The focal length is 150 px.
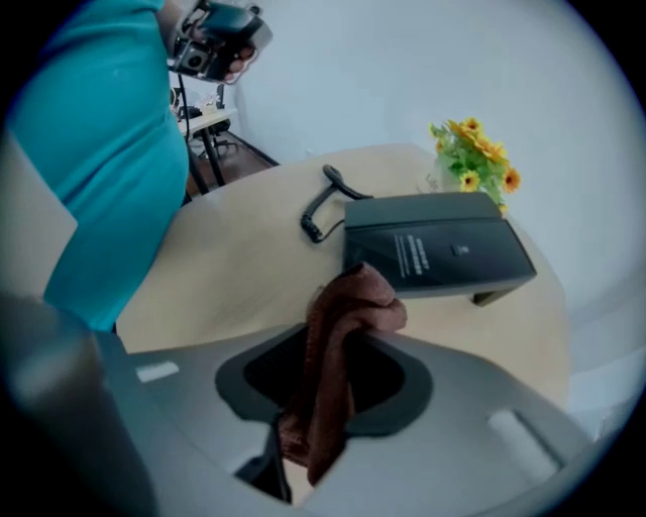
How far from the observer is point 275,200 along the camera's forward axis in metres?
0.22

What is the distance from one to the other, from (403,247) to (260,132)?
84.35 inches

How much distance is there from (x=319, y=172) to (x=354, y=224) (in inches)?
7.00

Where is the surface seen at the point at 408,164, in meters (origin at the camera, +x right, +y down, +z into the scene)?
(0.243, -0.261, 0.368)

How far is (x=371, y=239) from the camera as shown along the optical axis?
147 mm

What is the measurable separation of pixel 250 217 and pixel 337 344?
0.619 feet

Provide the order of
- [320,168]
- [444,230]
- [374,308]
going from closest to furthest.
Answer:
1. [374,308]
2. [444,230]
3. [320,168]

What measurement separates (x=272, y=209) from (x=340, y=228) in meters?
0.10

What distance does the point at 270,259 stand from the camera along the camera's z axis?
16.5 centimetres

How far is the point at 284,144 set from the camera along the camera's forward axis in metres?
1.28

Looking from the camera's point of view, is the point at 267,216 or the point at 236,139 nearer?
the point at 267,216

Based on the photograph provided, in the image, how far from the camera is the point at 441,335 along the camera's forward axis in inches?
5.14

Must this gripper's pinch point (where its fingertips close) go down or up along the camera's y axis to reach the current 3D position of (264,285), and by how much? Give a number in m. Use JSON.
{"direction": "up", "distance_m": 0.022}

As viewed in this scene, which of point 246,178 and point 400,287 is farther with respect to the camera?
point 246,178

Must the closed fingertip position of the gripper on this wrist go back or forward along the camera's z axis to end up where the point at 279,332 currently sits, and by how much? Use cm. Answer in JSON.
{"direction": "back", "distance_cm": 2.4}

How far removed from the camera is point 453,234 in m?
0.12

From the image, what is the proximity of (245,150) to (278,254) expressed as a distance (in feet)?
9.42

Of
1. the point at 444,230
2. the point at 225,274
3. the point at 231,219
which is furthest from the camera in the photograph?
the point at 231,219

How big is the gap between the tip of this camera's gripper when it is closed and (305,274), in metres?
0.06

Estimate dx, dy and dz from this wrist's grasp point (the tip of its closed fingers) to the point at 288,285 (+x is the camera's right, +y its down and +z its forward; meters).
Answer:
(-0.029, -0.022, 0.044)

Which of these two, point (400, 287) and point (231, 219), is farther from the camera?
point (231, 219)

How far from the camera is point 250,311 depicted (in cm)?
13.3

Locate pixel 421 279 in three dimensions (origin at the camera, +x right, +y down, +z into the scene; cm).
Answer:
(7.9, 2.0, 11.1)

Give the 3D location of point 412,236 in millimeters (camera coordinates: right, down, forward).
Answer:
(85, -17, 134)

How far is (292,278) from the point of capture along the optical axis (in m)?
0.16

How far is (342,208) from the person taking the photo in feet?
0.72

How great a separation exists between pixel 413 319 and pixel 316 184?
24.7 centimetres
